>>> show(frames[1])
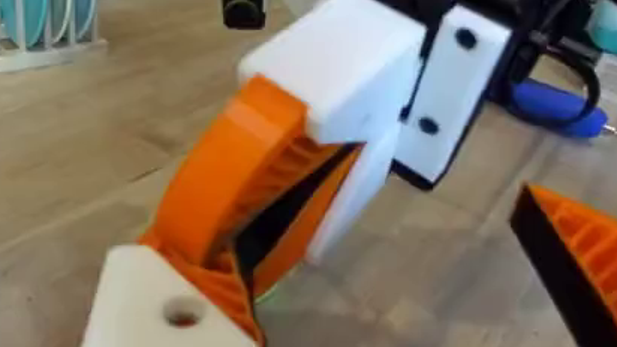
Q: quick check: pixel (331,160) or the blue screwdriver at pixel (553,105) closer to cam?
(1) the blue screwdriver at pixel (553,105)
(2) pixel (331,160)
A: (2) pixel (331,160)
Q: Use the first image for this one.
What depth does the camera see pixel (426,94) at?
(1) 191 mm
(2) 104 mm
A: (1) 191 mm
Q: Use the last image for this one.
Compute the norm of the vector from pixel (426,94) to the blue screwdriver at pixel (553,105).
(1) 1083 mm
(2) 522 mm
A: (2) 522 mm
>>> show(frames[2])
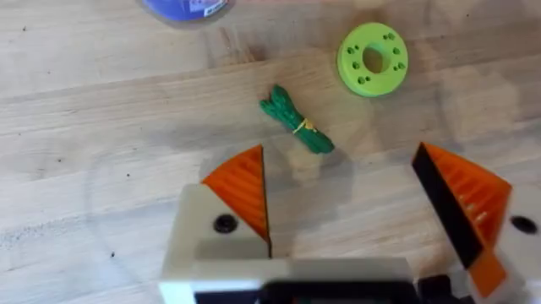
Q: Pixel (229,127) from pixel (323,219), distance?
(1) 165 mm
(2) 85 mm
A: (1) 165 mm
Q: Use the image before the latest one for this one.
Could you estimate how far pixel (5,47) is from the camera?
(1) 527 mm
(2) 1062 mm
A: (1) 527 mm
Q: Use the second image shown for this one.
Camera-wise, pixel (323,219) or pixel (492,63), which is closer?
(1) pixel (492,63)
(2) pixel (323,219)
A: (2) pixel (323,219)
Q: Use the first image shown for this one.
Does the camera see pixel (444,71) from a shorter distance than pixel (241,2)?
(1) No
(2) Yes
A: (2) Yes
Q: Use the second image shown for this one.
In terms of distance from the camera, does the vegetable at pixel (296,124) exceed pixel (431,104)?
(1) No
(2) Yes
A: (1) No
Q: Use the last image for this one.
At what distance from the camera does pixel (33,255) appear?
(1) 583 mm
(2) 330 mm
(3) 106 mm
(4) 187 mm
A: (2) 330 mm
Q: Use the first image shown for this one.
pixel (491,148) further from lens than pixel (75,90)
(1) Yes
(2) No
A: (1) Yes
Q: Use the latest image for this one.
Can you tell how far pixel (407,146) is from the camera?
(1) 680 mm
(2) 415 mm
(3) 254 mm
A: (2) 415 mm
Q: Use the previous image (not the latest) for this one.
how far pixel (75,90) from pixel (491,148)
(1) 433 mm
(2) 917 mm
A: (1) 433 mm
